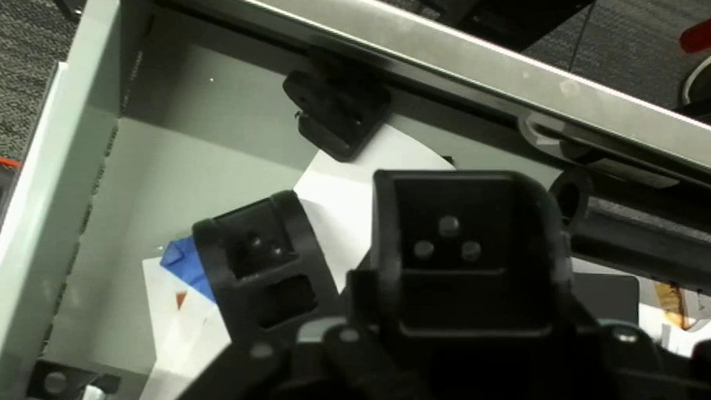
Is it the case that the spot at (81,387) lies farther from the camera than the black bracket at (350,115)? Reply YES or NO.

NO

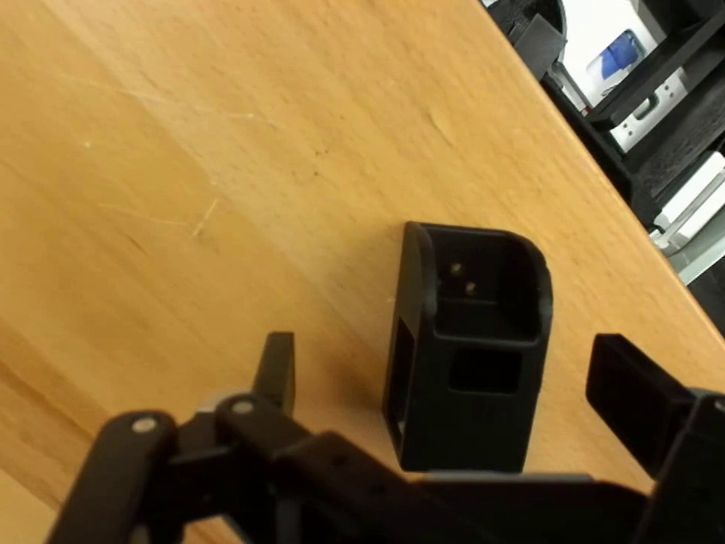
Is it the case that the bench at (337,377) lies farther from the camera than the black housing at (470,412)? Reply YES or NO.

YES

